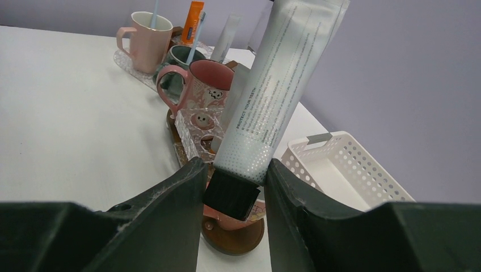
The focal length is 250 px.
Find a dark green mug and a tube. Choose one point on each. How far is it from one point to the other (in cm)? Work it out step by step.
Dark green mug: pixel (177, 54), depth ≈ 53.0 cm
Tube: pixel (303, 19), depth ≈ 13.3 cm
Difference in the image plane ≈ 20.2 cm
Depth difference = 53.0 - 13.3 = 39.7 cm
Total distance = √(difference in the image plane² + depth difference²) = √(20.2² + 39.7²) = 44.5 cm
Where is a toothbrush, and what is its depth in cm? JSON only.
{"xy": [202, 13], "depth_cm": 52.3}
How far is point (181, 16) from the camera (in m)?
0.729
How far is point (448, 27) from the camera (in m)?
0.482
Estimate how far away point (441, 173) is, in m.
0.527
